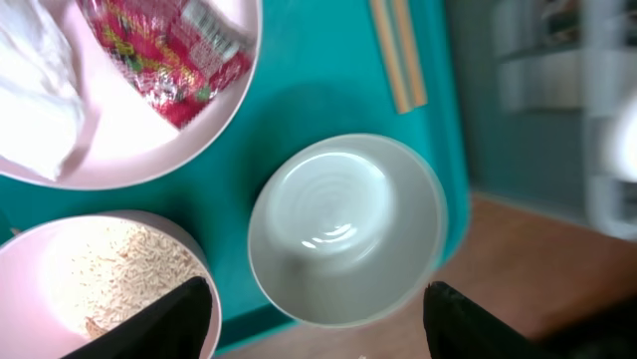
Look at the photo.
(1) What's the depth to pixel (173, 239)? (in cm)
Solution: That's 16.7 cm.
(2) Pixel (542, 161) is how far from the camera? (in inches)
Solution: Looks like 7.1 in.
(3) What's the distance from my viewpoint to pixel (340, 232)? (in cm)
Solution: Looks like 23.5 cm.
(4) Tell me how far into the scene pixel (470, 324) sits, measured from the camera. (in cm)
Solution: About 6.9 cm from the camera.
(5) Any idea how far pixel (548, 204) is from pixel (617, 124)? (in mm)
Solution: Roughly 56 mm in a straight line.
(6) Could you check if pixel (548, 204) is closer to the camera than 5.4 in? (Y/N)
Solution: N
